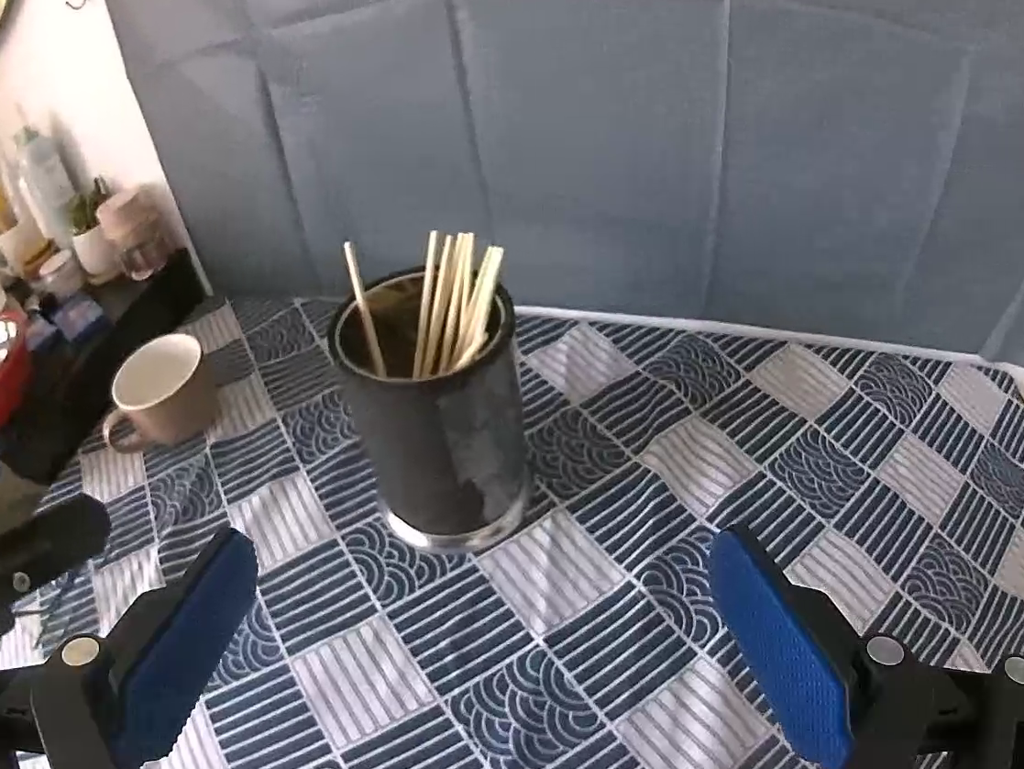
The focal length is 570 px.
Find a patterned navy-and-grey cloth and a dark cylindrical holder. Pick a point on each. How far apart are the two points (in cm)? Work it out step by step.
Patterned navy-and-grey cloth: at (524, 747), depth ≈ 28.3 cm
Dark cylindrical holder: at (443, 440), depth ≈ 31.5 cm
Difference in the image plane ≈ 19.1 cm
Depth difference = 31.5 - 28.3 = 3.2 cm
Total distance = √(difference in the image plane² + depth difference²) = √(19.1² + 3.2²) = 19.4 cm
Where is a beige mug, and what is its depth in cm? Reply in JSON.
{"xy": [168, 411], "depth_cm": 45.3}
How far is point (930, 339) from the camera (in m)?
0.447
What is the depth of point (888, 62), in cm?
29.4
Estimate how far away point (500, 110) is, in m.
0.429
